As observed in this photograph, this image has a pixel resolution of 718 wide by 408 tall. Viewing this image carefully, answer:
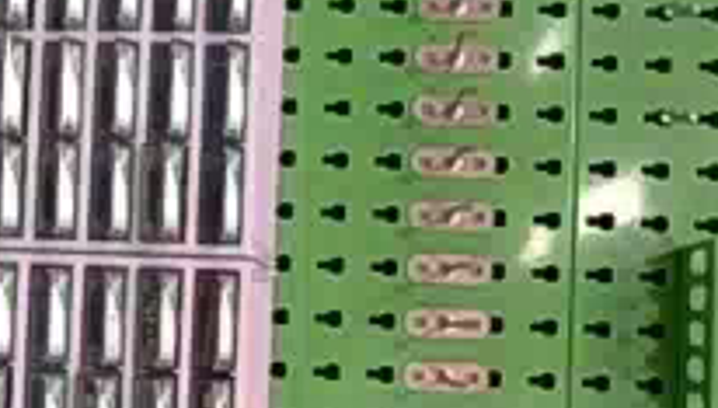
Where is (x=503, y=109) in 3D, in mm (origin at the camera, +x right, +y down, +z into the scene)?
(135, -87, 729)

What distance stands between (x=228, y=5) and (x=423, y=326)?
32.4 centimetres

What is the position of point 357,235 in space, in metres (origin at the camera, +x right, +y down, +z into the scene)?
(-0.003, 0.030, 0.704)

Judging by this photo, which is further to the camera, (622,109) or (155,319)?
(622,109)

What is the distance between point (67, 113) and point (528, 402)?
18.22 inches

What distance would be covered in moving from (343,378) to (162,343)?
20.6 cm

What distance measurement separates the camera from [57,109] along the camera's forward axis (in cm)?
57.0

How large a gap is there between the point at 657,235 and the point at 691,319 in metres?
0.087

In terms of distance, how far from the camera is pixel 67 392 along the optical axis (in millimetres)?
532

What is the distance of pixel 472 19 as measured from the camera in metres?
0.732

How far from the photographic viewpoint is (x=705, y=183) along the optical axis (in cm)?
70.9

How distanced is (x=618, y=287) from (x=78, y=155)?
481mm

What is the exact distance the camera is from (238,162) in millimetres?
559

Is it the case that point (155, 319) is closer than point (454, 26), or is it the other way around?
point (155, 319)

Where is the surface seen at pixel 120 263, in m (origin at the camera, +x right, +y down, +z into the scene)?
(-0.177, 0.044, 0.548)

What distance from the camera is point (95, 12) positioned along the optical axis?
0.577m

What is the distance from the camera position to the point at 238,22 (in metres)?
0.571

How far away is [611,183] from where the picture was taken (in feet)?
2.328

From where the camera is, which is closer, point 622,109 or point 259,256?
point 259,256

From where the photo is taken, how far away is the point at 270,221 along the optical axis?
658 mm

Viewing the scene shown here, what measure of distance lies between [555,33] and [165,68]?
1.202ft
